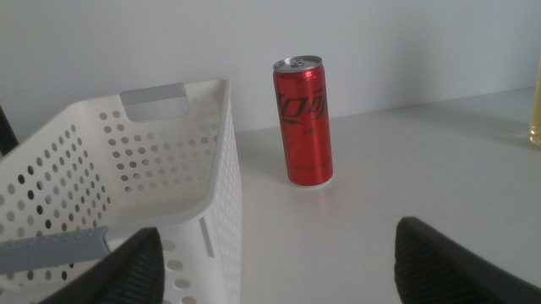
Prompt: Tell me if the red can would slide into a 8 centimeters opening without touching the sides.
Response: Yes.

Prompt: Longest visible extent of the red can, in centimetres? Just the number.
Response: 15.0

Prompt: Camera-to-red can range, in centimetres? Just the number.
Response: 40.8

